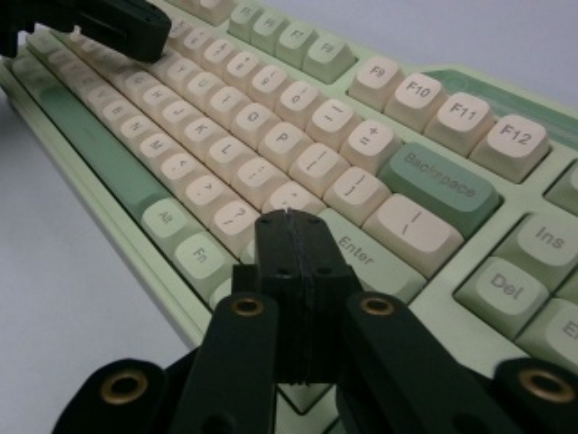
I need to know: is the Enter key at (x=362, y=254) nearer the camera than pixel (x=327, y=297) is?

No

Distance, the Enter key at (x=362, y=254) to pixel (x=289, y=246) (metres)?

0.052 m

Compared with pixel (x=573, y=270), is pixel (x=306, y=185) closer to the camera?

No

